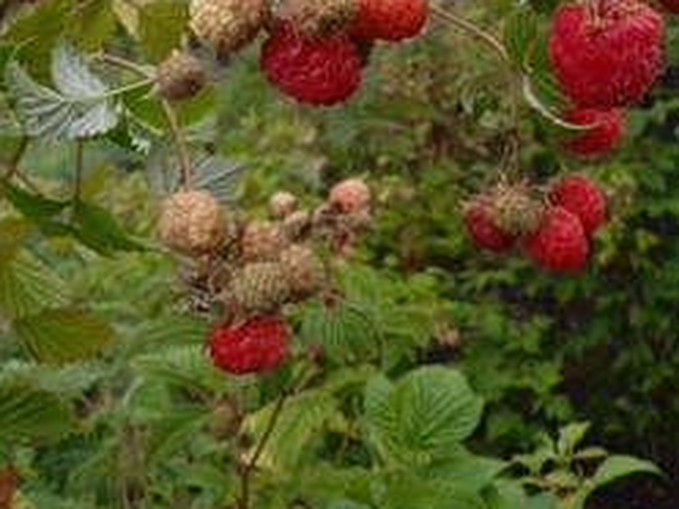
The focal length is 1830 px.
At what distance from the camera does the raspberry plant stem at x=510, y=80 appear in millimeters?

348

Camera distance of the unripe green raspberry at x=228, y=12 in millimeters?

299

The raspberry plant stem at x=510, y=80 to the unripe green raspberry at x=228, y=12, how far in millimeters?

69

